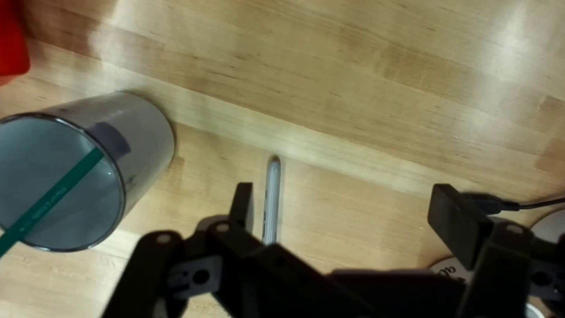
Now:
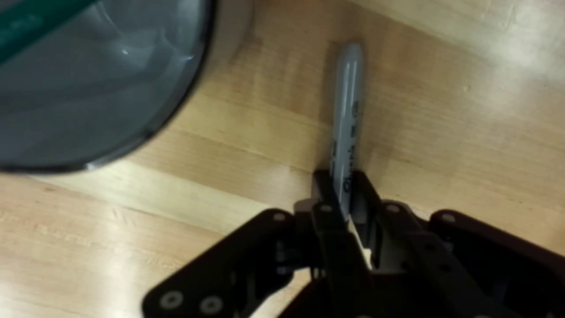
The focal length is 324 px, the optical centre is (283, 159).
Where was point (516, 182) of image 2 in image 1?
[347, 232]
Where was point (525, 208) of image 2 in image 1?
[357, 248]
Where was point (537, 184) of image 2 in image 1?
[361, 232]
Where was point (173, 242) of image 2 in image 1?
hidden
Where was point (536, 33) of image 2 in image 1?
[336, 151]
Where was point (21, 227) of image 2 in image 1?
[41, 268]
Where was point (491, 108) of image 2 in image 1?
[321, 190]
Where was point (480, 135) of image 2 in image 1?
[318, 205]
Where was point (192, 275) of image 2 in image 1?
on the gripper
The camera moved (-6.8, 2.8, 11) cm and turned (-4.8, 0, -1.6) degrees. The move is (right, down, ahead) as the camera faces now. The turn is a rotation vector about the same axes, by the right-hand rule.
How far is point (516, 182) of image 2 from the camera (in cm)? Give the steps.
Match in image 1: (347, 232)
Lens distortion: small
Corrected for the turn = (347, 232) rotated by (4.8, 0, 1.6) degrees = (344, 206)
Shift in x = 344 - 516 = -172 px
Pixels from centre = 344 - 283 = 61 px
Depth = (focal length * move right - pixels from centre * move ahead) / shift = (324 * (-6.8) - 61 * 11) / (-172) = (-2203.2 - 671) / (-172) = -2874.2 / (-172) = 16.7 cm
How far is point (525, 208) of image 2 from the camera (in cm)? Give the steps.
Match in image 1: (357, 248)
Lens distortion: small
Corrected for the turn = (357, 248) rotated by (4.8, 0, 1.6) degrees = (353, 221)
Shift in x = 353 - 525 = -172 px
Pixels from centre = 353 - 283 = 70 px
Depth = (focal length * move right - pixels from centre * move ahead) / shift = (324 * (-6.8) - 70 * 11) / (-172) = (-2203.2 - 770) / (-172) = -2973.2 / (-172) = 17.3 cm
